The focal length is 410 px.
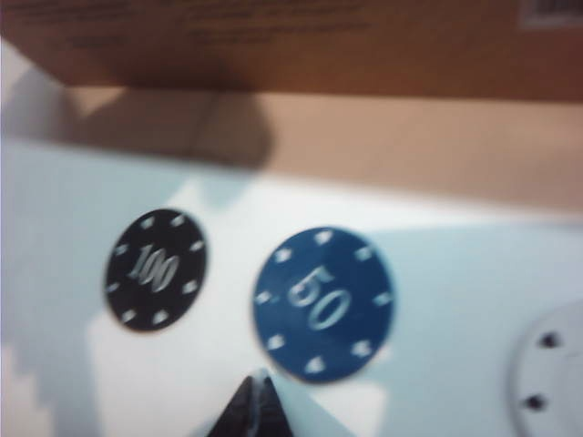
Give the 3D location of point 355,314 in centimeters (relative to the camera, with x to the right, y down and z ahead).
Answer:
(1.4, 2.4, 10.1)

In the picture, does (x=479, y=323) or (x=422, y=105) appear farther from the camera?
(x=422, y=105)

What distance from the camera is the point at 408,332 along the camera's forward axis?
0.096m

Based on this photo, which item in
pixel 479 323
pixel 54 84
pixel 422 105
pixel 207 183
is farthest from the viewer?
pixel 54 84

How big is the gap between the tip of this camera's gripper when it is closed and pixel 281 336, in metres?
0.014

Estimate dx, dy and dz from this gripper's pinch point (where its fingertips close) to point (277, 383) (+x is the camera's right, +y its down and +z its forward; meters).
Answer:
(0.004, 0.005, 0.009)

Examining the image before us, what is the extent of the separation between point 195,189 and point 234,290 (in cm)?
3.8

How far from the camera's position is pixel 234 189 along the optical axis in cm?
12.9

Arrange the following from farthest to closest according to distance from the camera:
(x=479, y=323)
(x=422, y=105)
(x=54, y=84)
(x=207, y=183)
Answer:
(x=54, y=84), (x=207, y=183), (x=422, y=105), (x=479, y=323)

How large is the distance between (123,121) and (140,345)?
0.279 feet

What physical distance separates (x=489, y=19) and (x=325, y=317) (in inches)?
2.92

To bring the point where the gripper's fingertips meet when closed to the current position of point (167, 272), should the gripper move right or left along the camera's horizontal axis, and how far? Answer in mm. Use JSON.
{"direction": "left", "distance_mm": 31}

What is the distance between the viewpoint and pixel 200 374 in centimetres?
11.4

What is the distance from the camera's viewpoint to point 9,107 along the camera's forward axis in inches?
7.72

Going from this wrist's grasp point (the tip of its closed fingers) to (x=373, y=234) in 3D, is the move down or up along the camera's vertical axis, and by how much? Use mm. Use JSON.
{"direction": "up", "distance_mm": 33}

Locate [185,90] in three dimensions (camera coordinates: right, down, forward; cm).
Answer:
(-4.0, -4.6, 15.1)

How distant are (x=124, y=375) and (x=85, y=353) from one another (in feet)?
0.061

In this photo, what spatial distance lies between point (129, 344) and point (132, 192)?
0.052 metres

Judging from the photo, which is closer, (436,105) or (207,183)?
(436,105)

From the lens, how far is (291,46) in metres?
0.109

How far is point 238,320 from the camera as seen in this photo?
0.377 ft

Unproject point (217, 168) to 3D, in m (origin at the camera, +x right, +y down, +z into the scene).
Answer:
(-0.026, -0.016, 0.134)

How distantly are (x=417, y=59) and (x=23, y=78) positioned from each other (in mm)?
191

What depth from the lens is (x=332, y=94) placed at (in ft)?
0.406

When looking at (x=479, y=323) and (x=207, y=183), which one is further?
(x=207, y=183)

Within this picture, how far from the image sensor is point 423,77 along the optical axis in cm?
10.4

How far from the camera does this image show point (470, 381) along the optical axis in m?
0.089
